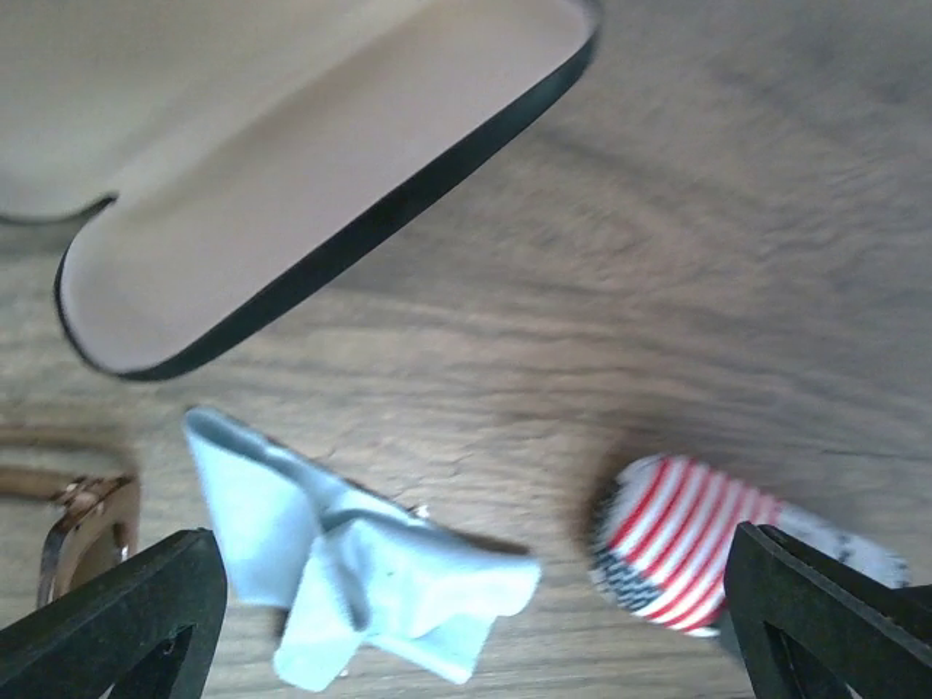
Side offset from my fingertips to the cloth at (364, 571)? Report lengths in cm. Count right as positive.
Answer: -3.7
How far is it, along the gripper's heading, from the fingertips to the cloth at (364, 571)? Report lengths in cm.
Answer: 7.4
